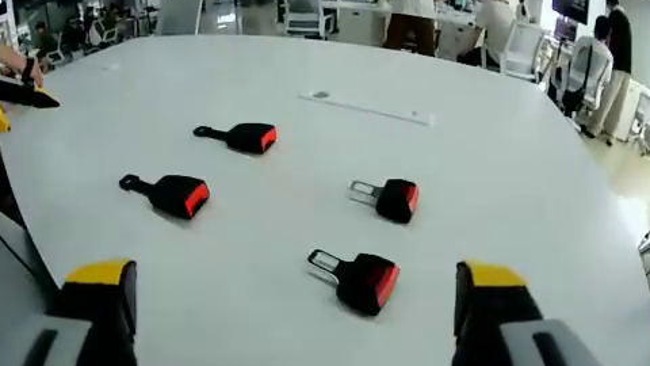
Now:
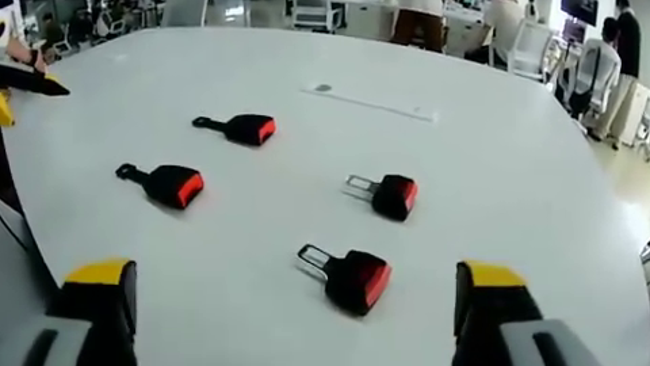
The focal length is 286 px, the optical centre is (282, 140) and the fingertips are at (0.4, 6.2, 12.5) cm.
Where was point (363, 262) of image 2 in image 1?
[372, 264]
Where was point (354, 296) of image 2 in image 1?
[365, 297]
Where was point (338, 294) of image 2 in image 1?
[350, 296]
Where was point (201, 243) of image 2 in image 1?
[209, 251]
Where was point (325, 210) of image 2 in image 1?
[330, 216]
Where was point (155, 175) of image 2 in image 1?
[159, 186]
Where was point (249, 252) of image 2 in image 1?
[259, 259]
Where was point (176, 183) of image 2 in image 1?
[182, 193]
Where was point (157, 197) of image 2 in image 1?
[163, 207]
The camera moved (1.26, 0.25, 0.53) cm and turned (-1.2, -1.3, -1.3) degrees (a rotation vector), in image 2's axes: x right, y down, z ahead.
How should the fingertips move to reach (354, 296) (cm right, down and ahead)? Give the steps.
In image 1: (365, 297)
Lens distortion: too large to triangulate
Depth by eye ≈ 20.2 cm
Right of the camera ≈ 5.8 cm
Down from the camera ≈ 12.6 cm
Offset = (right, down, depth) - fingertips = (5.8, 12.6, 20.2) - (0.4, 6.2, 12.5) = (5.4, 6.4, 7.7) cm
Between the fingers? no
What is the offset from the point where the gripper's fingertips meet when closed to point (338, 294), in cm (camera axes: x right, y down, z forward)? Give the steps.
In image 1: (350, 296)
Lens distortion: too large to triangulate
Depth by eye ≈ 21.1 cm
Right of the camera ≈ 4.7 cm
Down from the camera ≈ 12.9 cm
Offset = (right, down, depth) - fingertips = (4.7, 12.9, 21.1) - (0.4, 6.2, 12.5) = (4.3, 6.7, 8.6) cm
Between the fingers? no
